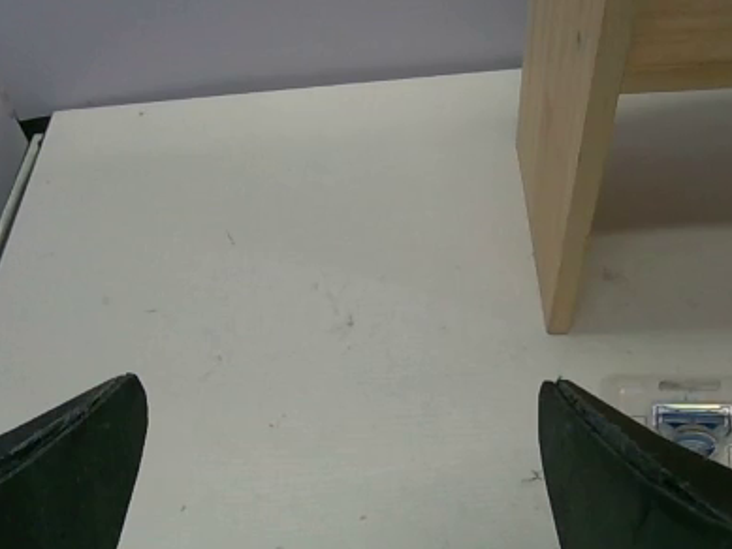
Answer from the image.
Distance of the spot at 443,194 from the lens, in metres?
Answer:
0.605 m
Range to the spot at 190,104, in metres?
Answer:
0.716 m
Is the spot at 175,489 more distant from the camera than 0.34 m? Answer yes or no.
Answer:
yes
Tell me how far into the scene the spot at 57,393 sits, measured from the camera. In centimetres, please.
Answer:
51.6 cm
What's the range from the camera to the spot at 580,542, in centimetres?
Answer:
11.8 cm
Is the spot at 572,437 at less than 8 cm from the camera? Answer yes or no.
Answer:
no
